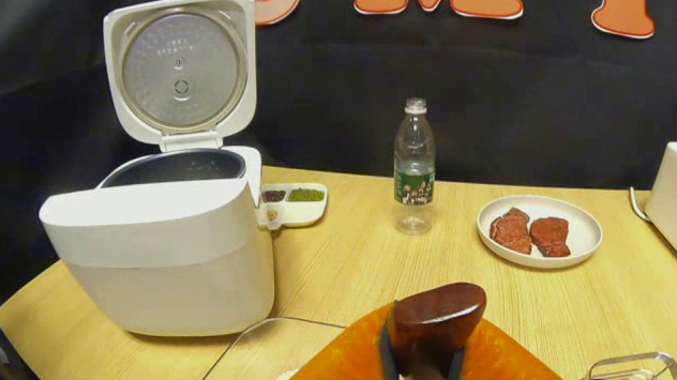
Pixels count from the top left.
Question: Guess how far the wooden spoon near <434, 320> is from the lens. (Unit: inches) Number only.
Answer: 3.7

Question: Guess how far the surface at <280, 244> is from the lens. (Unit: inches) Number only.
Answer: 19.4

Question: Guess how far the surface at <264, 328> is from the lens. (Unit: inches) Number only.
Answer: 13.1

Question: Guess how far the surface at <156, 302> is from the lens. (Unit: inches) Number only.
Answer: 10.5

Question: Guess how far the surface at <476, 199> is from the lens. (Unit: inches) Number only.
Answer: 22.3

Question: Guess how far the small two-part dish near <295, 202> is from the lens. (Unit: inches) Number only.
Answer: 23.7

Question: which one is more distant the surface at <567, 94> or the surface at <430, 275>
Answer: surface at <567, 94>

